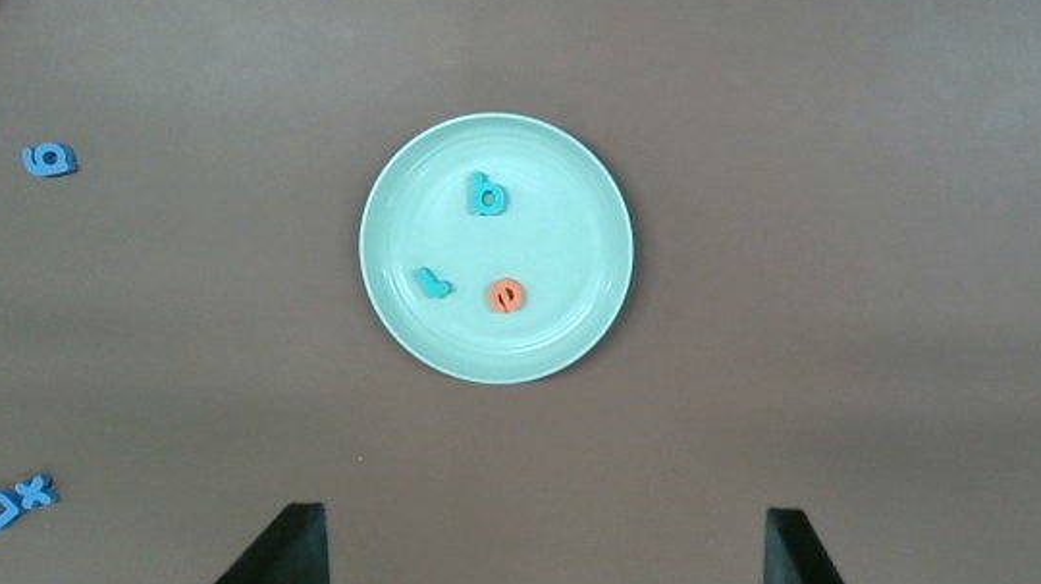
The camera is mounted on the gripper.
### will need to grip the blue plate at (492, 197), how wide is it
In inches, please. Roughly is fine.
I'd say 8 in.

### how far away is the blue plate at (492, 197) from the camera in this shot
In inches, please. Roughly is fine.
Roughly 22 in.

